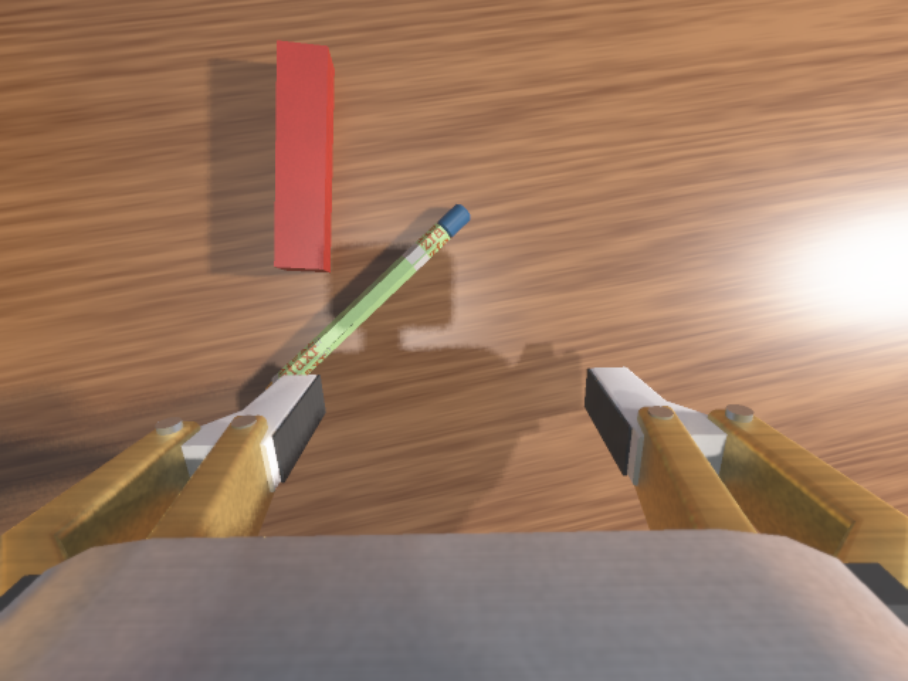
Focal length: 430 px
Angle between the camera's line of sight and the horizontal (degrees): 82°
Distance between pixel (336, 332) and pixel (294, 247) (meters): 0.032 metres
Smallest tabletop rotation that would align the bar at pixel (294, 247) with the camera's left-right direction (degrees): 88°
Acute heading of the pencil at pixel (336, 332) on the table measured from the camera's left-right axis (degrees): 44°
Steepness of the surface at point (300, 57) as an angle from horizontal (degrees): 0°
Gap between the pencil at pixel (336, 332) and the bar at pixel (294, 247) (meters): 0.013 metres
